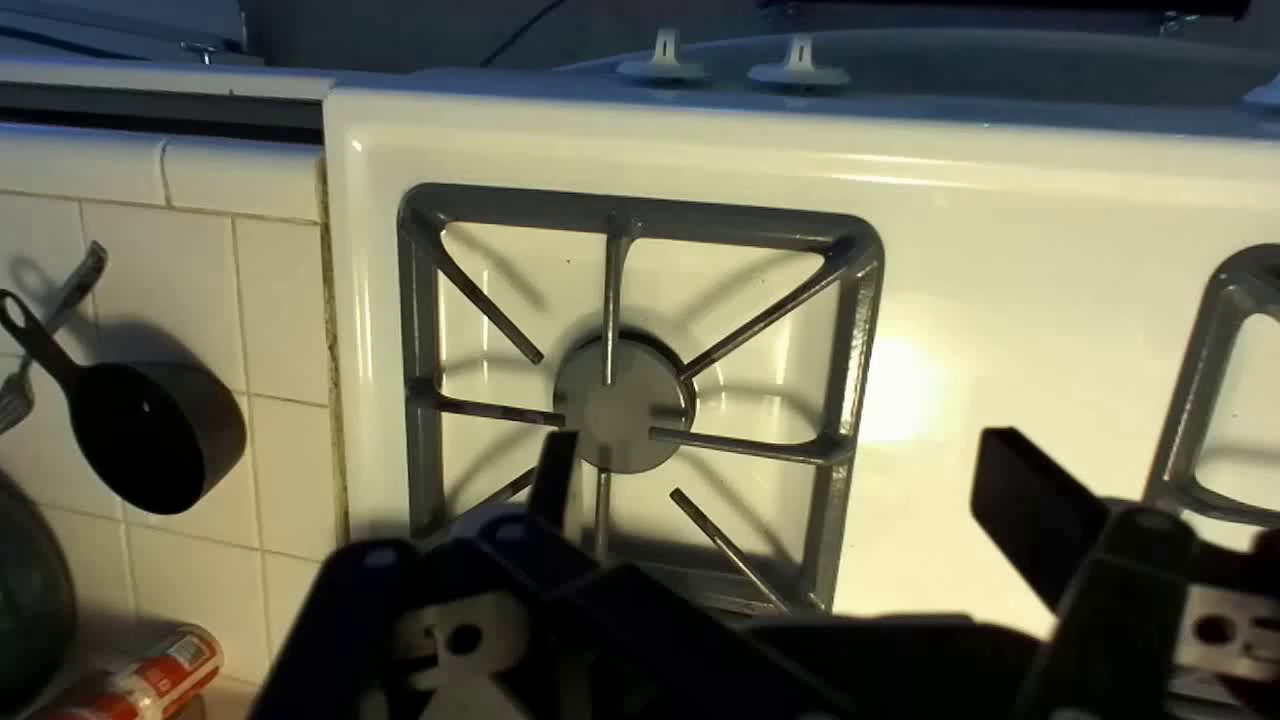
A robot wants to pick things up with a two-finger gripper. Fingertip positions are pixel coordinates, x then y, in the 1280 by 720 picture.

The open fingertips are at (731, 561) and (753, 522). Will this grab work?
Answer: Yes

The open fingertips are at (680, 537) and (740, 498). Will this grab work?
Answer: Yes

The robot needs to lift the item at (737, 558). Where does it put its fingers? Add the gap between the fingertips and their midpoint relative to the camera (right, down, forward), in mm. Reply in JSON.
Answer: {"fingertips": [[699, 549], [753, 505]], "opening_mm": 46, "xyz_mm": [47, 95, 428]}

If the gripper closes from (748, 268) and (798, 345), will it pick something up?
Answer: Yes

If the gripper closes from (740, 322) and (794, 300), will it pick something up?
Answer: No

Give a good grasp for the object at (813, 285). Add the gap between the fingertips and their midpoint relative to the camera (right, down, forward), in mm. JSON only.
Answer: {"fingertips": [[751, 287], [783, 334]], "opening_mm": 30, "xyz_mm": [64, -28, 383]}

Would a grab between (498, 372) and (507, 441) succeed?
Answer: Yes

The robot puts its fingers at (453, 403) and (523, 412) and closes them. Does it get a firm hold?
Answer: No

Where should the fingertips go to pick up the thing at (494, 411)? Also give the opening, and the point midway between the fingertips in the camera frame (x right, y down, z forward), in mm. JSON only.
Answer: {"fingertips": [[493, 385], [500, 430]], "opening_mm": 29, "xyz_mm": [-89, 26, 439]}

